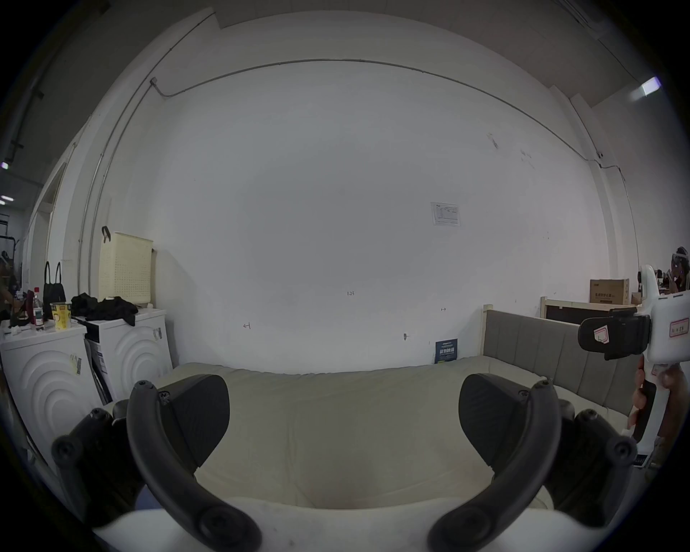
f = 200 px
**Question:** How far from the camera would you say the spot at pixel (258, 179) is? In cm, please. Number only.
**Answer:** 117.5

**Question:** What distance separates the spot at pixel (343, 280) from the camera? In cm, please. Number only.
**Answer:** 119.9

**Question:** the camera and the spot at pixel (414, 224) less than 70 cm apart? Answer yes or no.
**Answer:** no

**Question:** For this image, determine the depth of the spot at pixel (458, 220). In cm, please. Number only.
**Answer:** 125.7

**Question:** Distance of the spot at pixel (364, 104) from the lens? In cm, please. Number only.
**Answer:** 123.6

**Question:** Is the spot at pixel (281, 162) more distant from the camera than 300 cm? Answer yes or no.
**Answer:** no

